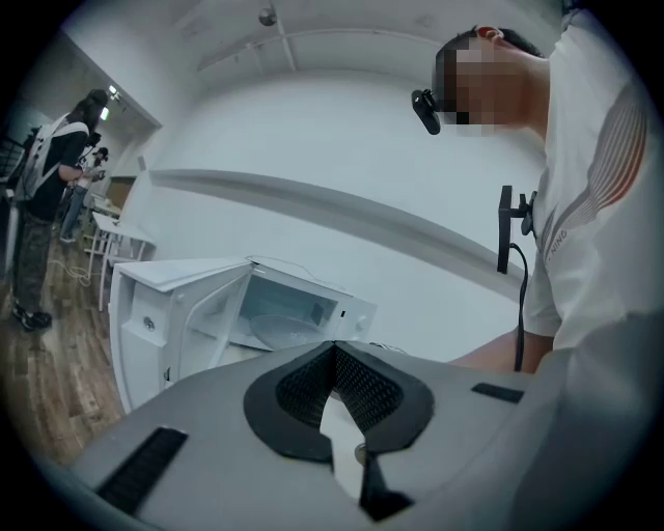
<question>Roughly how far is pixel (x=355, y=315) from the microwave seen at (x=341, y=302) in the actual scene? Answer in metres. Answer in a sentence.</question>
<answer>The distance separating pixel (x=355, y=315) and the microwave seen at (x=341, y=302) is roughly 0.066 metres.</answer>
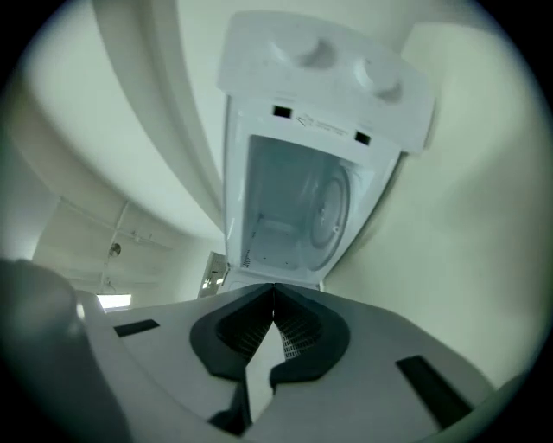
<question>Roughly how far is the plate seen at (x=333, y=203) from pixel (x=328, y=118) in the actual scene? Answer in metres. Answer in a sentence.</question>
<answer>The distance separating the plate seen at (x=333, y=203) and pixel (x=328, y=118) is roughly 0.205 metres.</answer>
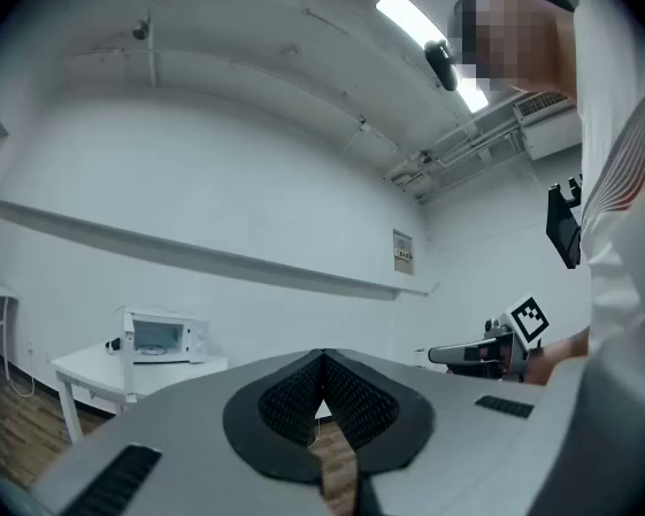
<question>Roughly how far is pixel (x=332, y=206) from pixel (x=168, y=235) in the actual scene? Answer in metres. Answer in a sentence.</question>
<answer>The distance separating pixel (x=332, y=206) and pixel (x=168, y=235) is roughly 1.408 metres.</answer>
